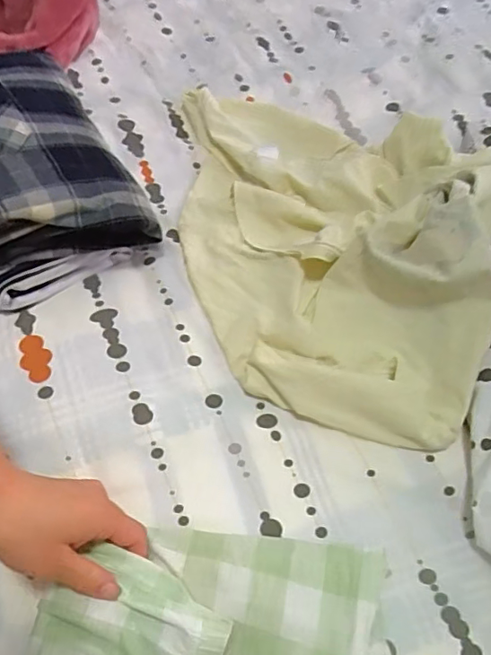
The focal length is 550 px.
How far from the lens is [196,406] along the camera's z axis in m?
0.459

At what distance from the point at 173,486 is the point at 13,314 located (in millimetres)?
219

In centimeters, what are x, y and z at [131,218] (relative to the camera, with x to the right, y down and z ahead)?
(-10.0, -9.5, 48.7)

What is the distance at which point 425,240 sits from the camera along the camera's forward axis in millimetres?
484

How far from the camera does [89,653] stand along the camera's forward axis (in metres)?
0.345

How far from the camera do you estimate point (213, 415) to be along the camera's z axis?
0.458 metres

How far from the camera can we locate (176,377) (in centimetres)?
47.2

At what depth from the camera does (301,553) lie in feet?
1.284

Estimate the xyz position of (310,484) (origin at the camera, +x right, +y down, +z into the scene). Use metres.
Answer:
(0.052, 0.127, 0.439)

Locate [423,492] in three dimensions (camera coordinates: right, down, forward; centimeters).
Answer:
(14.6, 13.5, 44.4)

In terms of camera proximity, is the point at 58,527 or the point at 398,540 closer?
the point at 58,527

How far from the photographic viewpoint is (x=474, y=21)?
0.853 m

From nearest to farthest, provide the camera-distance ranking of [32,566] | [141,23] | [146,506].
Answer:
[32,566]
[146,506]
[141,23]

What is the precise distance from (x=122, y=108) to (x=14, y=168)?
0.261 metres

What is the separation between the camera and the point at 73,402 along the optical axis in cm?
45.2

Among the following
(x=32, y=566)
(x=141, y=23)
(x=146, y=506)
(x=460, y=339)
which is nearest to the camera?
(x=32, y=566)

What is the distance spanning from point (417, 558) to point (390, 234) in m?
0.273

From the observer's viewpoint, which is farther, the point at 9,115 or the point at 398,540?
the point at 9,115

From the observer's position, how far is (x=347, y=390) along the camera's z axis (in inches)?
18.05

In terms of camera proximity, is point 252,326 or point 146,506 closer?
point 146,506

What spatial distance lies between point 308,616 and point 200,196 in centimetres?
41.7

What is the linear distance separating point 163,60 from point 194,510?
0.596m

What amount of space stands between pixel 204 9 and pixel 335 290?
20.26 inches
